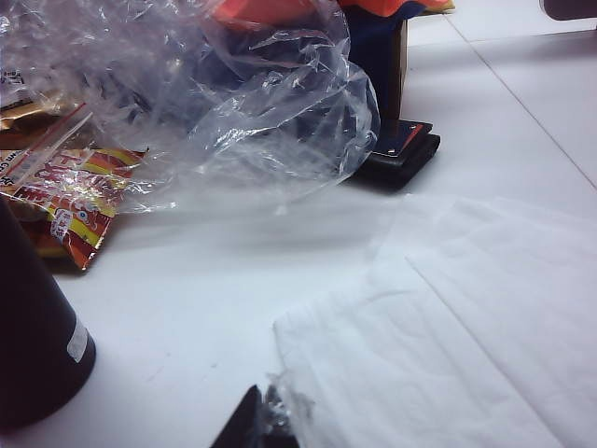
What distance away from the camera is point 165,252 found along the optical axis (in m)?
0.329

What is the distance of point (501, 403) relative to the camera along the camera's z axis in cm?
20.0

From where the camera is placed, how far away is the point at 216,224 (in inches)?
13.79

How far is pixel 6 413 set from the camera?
0.219 meters

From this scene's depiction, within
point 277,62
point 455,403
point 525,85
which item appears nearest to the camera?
point 455,403

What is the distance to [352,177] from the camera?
383 millimetres

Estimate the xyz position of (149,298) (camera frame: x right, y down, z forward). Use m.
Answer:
(-0.105, 0.052, 0.291)

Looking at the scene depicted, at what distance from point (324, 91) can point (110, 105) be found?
8.69 inches

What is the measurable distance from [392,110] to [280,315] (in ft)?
0.942

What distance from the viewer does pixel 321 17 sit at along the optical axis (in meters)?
0.321

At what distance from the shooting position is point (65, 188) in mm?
338

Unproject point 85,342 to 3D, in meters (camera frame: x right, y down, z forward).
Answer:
(-0.124, 0.068, 0.243)

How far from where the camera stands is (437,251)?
29.2 cm

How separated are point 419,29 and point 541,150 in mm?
438

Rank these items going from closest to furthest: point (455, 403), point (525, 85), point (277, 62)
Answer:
1. point (455, 403)
2. point (277, 62)
3. point (525, 85)

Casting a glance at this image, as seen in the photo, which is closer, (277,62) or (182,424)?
(182,424)

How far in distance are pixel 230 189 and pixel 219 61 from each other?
110mm

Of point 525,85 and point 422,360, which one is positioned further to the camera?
point 525,85

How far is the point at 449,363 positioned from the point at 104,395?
0.187m

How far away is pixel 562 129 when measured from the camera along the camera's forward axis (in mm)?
413

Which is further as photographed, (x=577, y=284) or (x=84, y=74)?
(x=84, y=74)

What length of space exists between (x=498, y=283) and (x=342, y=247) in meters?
0.104

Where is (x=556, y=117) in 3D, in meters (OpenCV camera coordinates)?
(0.257, -0.107, 0.433)
